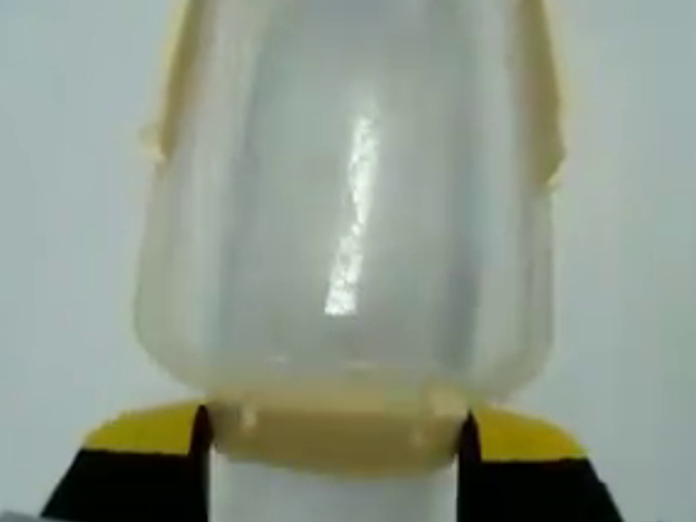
Can you tell me which is farther away, the spot at pixel 621,432 or the spot at pixel 413,303?

the spot at pixel 621,432

Along the viewing direction, how far away is the spot at pixel 140,259 in meters? No need to be exact.

~0.24m

How far apart, point to point, are the spot at pixel 619,254 and the spot at pixel 140,259 in meters? No need to be exact.

~0.23m

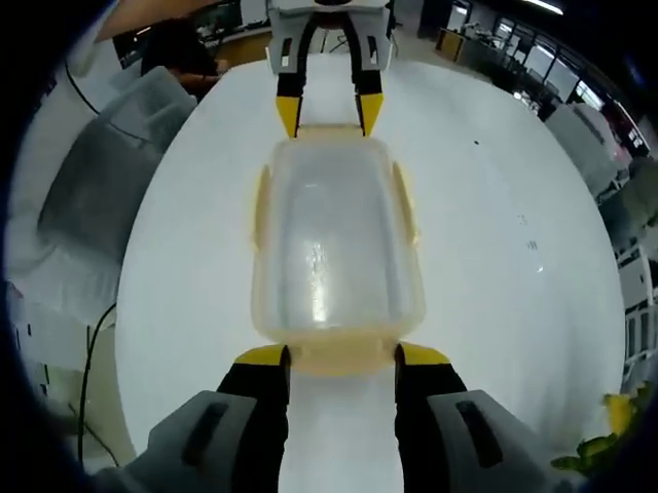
Can you tell me which is farther away, the spot at pixel 440,90 or the spot at pixel 463,163?

the spot at pixel 440,90

Along the viewing direction, how far away is the spot at pixel 299,113 in meters? No need to be exact.

~0.16m

How far apart, point to point, are the spot at pixel 233,328 and the spot at pixel 502,153 in meters? No need to be exact.

~0.51m

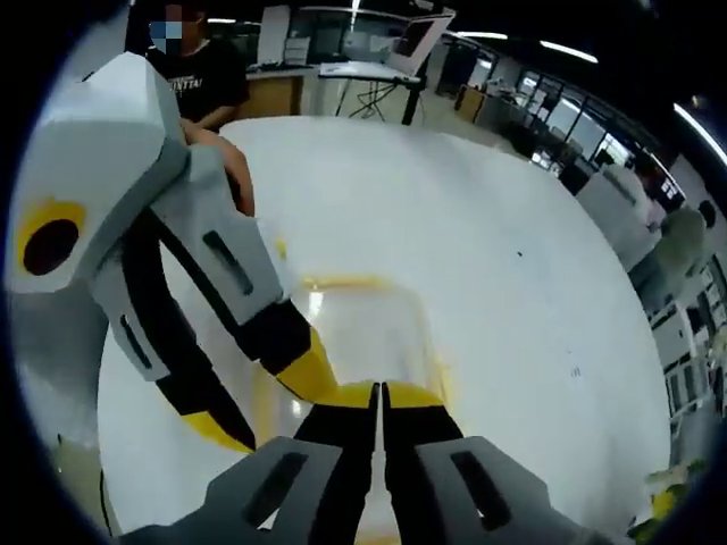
Can you tell me which is farther away, the spot at pixel 450,123 or the spot at pixel 494,288?

the spot at pixel 450,123

Along the viewing direction, how far away is the spot at pixel 423,137 in meters? No need to be exact.

~0.56m

How far apart, point to point, are the spot at pixel 423,137 and the spot at pixel 519,103 in meters? No need to be exact.

~5.31m

